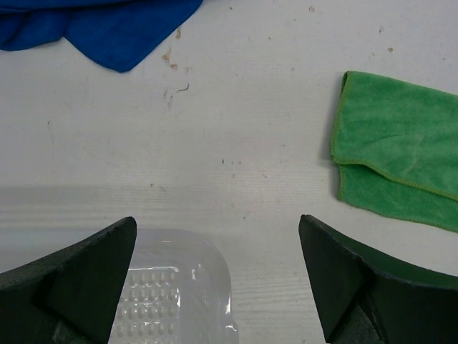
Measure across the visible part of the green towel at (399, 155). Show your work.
Real size ≈ 15.9 cm
Endpoints: (388, 216), (413, 84)
Size in pixels = √((413 − 388)² + (216 − 84)²) = 134 px
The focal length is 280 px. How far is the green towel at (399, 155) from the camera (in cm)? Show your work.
Depth = focal length × real size ÷ size in pixels = 280 × 15.9 ÷ 134 = 33.2 cm
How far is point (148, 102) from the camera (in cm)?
29.8
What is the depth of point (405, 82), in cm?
32.6
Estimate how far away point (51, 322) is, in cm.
7.7
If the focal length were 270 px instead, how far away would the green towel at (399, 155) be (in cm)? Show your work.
Depth = focal length × real size ÷ size in pixels = 270 × 15.9 ÷ 134 = 32.0 cm
